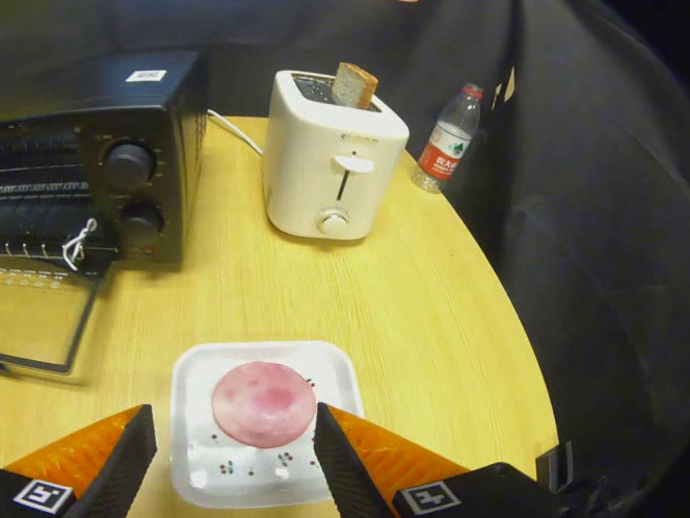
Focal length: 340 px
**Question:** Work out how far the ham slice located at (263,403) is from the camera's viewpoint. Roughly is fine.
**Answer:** That's 25 centimetres.

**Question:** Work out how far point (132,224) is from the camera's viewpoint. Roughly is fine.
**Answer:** That's 23 centimetres.

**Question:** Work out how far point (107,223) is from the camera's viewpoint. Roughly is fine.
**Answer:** That's 24 centimetres.

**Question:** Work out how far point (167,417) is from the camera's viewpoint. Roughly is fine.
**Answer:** That's 21 centimetres.

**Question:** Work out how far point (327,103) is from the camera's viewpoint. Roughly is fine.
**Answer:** That's 34 centimetres.

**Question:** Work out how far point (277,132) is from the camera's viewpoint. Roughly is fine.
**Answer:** That's 34 centimetres.

